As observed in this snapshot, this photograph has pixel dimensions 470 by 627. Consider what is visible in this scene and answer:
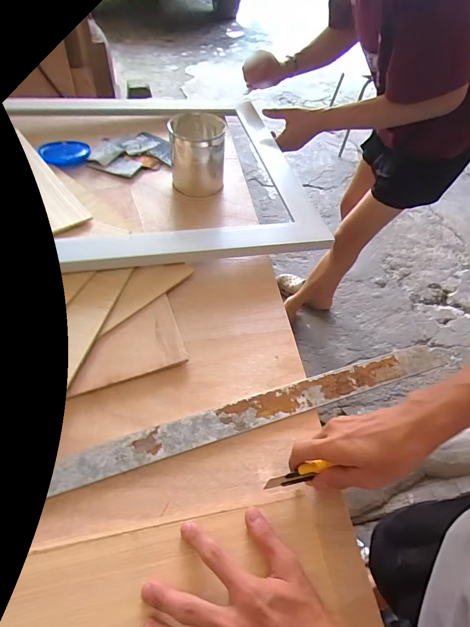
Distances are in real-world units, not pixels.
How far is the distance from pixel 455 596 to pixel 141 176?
2.561 feet

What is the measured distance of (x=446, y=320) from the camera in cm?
159.3

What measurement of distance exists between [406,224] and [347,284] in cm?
59.9

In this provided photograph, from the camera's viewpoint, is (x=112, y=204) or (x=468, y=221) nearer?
(x=112, y=204)

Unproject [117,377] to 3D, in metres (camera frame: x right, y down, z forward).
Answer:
(-0.144, 0.078, 0.426)

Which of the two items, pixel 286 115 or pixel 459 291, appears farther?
pixel 459 291

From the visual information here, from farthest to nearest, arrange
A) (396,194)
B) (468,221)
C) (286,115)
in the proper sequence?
(468,221) → (396,194) → (286,115)

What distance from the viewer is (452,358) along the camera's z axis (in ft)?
4.77

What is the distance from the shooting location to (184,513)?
34.8cm

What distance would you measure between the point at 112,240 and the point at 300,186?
6.522 feet

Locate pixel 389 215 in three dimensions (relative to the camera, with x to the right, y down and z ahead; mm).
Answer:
(454, -287, 1022)

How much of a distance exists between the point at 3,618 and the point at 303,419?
32.7cm

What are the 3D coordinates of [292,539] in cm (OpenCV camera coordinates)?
(5.7, 22.2, 34.1)

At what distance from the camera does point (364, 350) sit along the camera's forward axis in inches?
57.22

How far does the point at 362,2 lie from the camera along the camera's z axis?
82.6 centimetres

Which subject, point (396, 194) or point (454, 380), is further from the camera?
point (396, 194)

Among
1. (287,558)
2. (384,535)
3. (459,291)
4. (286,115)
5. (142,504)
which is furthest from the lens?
(459,291)

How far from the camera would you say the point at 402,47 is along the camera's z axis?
2.082ft

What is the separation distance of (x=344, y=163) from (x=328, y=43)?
1.55 meters

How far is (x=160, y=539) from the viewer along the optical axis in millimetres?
332

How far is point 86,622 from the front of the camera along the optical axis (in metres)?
0.29

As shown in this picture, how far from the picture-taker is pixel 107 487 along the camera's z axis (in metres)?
0.36

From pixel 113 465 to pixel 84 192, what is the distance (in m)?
0.50
